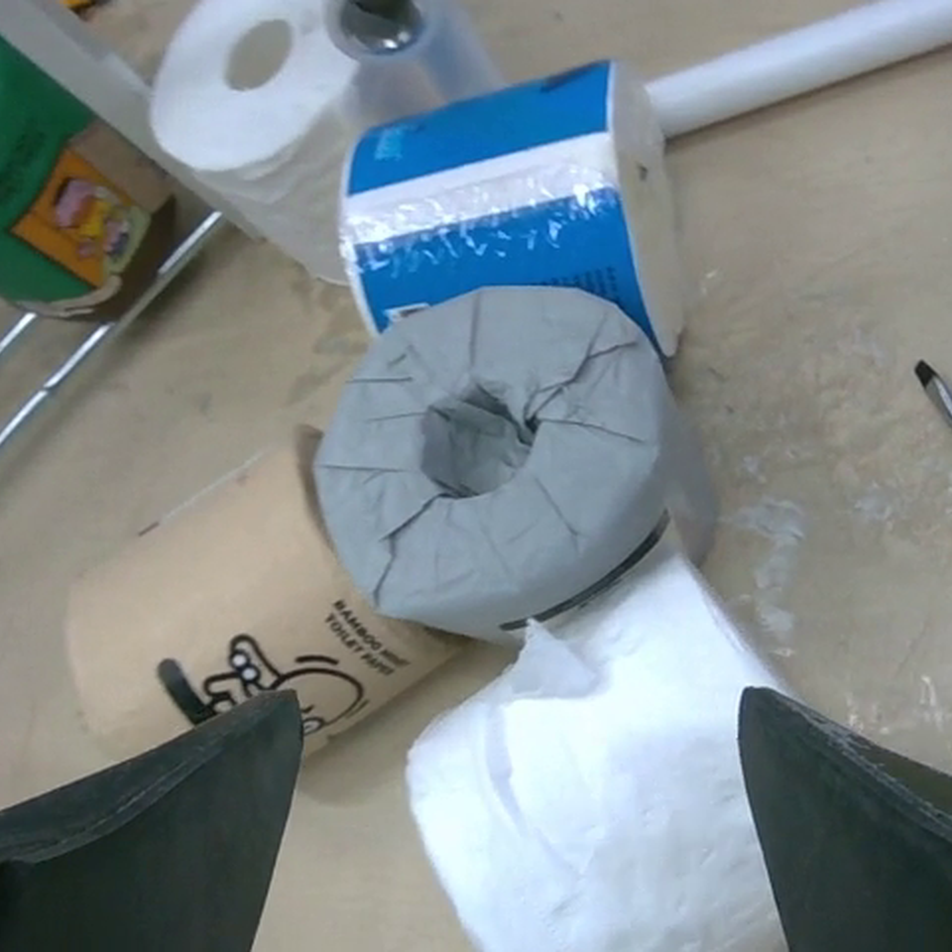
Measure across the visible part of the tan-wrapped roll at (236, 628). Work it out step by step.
Real size: about 10.2 cm
Edges: (163, 518), (315, 748)
Size in pixels = sqrt((315 - 163)^2 + (748 - 518)^2) = 276 px
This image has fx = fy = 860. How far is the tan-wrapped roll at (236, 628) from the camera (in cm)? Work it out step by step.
Depth = focal length * real size / size in pixels = 860 * 10.2 / 276 = 31.8 cm
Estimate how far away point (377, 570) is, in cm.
24.8
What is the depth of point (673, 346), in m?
0.335
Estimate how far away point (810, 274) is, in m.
0.349
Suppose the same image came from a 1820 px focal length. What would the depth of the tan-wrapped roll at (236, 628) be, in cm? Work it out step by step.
Depth = focal length * real size / size in pixels = 1820 * 10.2 / 276 = 67.3 cm
